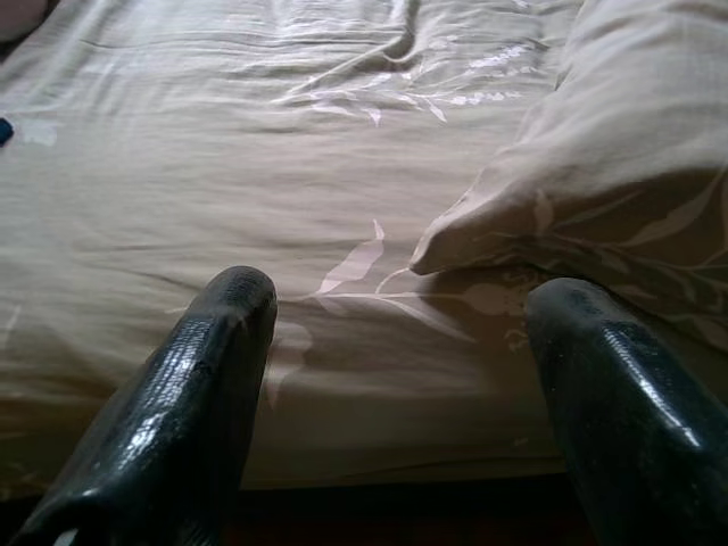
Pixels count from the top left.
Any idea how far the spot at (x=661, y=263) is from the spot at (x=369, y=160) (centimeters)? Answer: roughly 21.5 centimeters
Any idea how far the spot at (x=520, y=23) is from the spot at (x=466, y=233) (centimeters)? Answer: roughly 34.7 centimeters
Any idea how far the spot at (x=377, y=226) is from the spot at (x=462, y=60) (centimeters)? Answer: roughly 23.3 centimeters
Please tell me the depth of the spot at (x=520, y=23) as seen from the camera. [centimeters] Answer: roughly 48.8 centimeters
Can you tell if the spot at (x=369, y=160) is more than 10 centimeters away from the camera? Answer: yes
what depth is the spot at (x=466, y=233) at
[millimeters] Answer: roughly 269 millimeters
